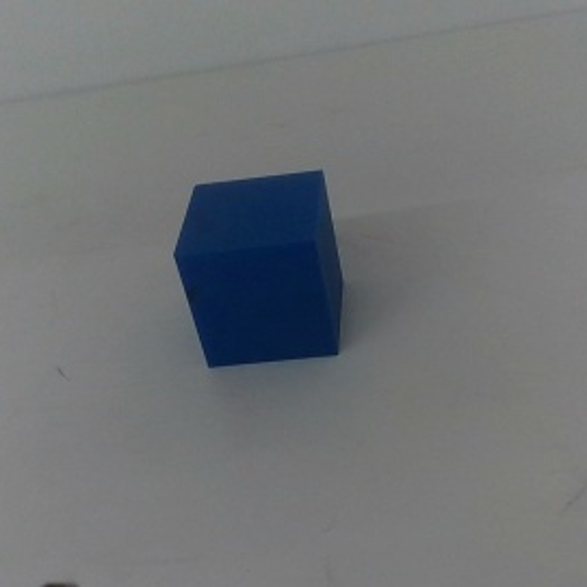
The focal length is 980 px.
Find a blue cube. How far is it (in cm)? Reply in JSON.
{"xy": [258, 245], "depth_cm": 33.3}
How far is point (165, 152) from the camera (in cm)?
53.1
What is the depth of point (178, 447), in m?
0.337
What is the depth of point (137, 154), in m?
0.535
